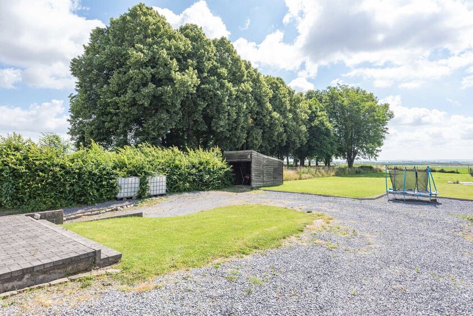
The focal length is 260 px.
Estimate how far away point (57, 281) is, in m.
3.923
